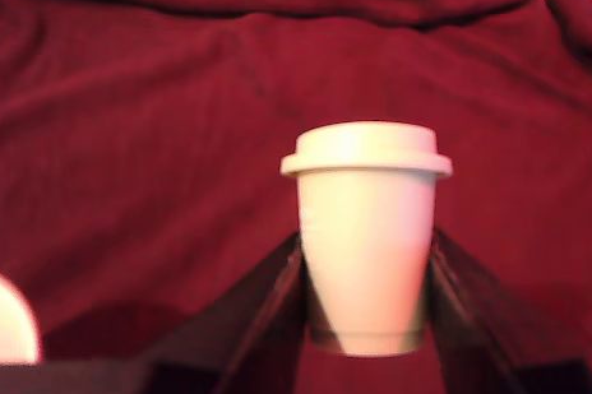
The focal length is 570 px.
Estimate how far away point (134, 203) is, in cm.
30.3
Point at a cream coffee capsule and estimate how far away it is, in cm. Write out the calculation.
Location: (366, 239)
Opposite edges: (366, 121), (366, 356)
Apparent size = 356 - 121 = 235 px
Physical size ≈ 4.3 cm
Distance = focal length * physical size / apparent size = 570 * 4.3 / 235 = 10.4 cm
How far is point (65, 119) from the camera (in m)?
0.336
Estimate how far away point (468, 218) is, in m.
0.329
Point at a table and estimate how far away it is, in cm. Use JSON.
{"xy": [158, 129], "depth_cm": 34.2}
